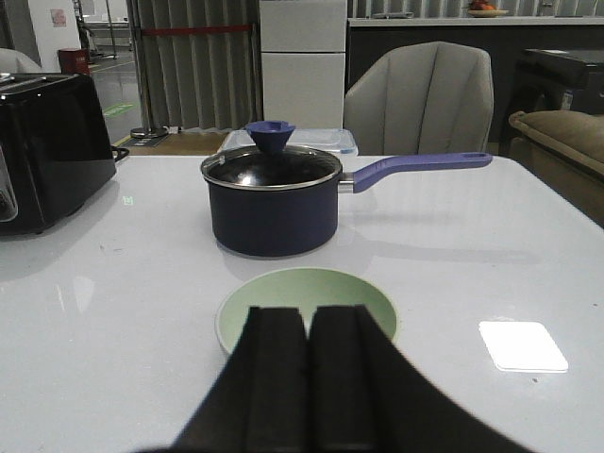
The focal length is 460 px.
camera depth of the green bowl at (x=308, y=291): 41.2 cm
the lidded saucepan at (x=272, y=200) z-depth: 50.8 cm
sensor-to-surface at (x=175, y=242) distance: 58.4 cm
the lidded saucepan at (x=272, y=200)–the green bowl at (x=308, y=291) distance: 13.2 cm
